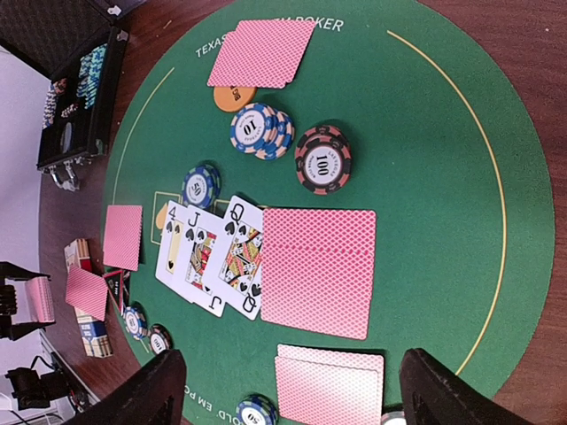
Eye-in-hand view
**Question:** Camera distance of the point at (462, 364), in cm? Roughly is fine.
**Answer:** 16 cm

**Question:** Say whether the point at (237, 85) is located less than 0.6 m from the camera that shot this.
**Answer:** yep

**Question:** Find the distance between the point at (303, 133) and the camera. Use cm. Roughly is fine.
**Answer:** 22 cm

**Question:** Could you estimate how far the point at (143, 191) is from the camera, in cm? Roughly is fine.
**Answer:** 32 cm

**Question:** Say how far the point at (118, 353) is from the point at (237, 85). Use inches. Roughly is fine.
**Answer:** 16 in

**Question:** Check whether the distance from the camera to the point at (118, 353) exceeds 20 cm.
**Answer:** yep

